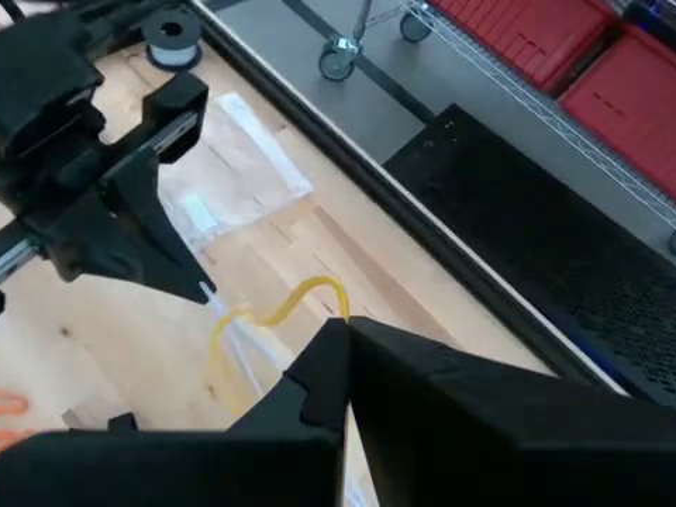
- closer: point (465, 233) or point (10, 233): Point (10, 233).
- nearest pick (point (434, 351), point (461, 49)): Point (434, 351).
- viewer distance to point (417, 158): 753mm.
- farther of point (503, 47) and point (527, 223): Point (503, 47).
